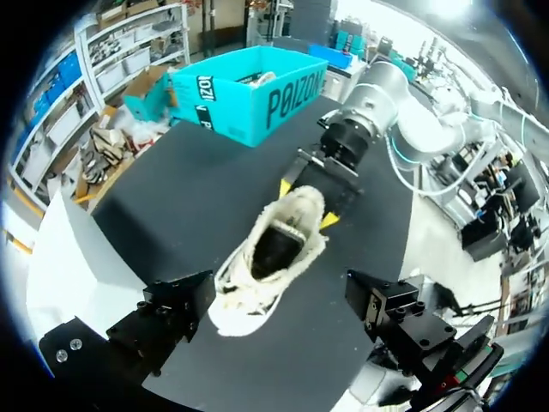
[request] What's the z-distance of the black table located at (189, 198) from the camera? A rough figure will do.
[reply] 322 millimetres
[request] What's the depth to the spot at (407, 254)? A rough figure will do.
[reply] 1133 millimetres
[request] Taking depth into account, what's the distance between the teal shoebox located at (249, 90) and the black table located at (189, 198)? A rough figure will do.
[reply] 232 millimetres
[request] Is it the spot at (143, 194) or the teal shoebox located at (249, 90) that's closer to the camera?
[reply] The teal shoebox located at (249, 90)
